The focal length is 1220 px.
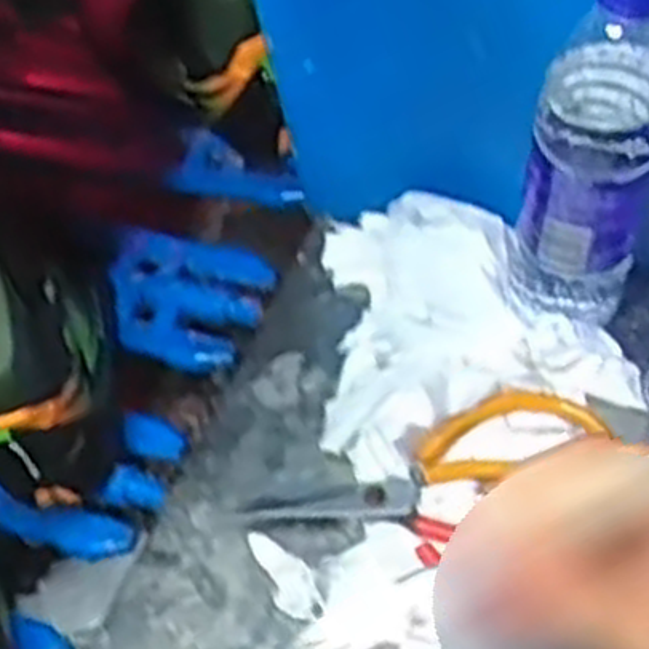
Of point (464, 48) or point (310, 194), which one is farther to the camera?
point (310, 194)

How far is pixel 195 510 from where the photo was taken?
663 mm

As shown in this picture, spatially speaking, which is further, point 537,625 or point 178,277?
point 178,277

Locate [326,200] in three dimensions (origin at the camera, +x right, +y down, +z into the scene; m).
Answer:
(0.002, -0.077, 0.774)

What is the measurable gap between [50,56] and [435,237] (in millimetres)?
433

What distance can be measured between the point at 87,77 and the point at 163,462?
0.408 m

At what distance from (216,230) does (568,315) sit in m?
0.399

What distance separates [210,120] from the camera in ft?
2.978

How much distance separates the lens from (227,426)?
0.696 m

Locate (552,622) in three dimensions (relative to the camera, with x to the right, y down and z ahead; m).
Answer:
(0.063, 0.082, 0.330)

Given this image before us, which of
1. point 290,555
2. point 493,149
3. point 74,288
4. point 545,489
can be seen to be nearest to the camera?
point 545,489

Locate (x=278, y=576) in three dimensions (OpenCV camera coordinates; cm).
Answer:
(-2.3, 12.8, 61.5)

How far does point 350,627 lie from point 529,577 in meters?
0.051

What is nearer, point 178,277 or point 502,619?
point 502,619

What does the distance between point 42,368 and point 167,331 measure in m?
0.152

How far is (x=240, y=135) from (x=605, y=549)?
637mm

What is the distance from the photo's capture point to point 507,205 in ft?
2.326

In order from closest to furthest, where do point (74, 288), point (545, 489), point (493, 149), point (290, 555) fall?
point (545, 489) < point (290, 555) < point (493, 149) < point (74, 288)

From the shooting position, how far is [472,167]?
27.86 inches

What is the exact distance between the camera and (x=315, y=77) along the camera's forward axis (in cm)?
70.1

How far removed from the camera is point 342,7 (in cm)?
66.2

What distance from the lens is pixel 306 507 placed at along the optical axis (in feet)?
2.095

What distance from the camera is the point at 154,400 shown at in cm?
90.6
